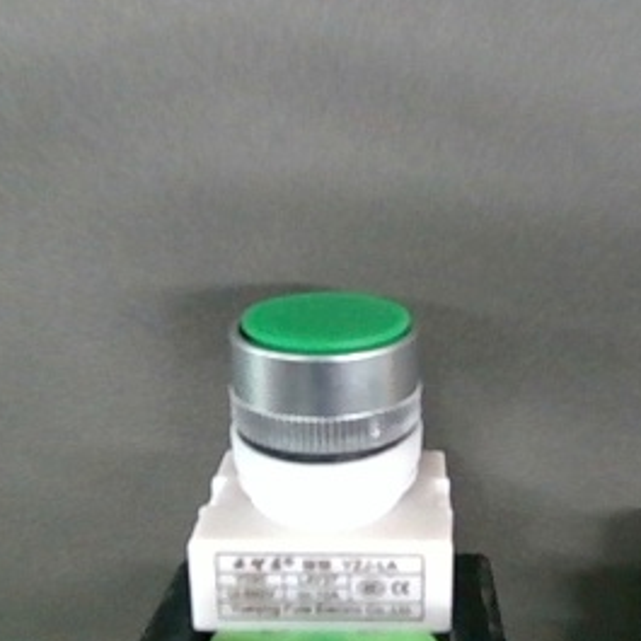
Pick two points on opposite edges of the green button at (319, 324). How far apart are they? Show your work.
Actual size ≈ 2.5 cm
Edges: (240, 324), (409, 324)
Apparent size = 409 - 240 = 169 px
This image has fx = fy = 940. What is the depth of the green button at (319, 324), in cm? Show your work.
Depth = focal length * actual size / apparent size = 940 * 2.5 / 169 = 13.9 cm
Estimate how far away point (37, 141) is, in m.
0.149
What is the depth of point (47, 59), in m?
0.145
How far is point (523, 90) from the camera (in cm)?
14.6
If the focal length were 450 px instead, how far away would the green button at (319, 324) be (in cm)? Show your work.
Depth = focal length * actual size / apparent size = 450 * 2.5 / 169 = 6.7 cm
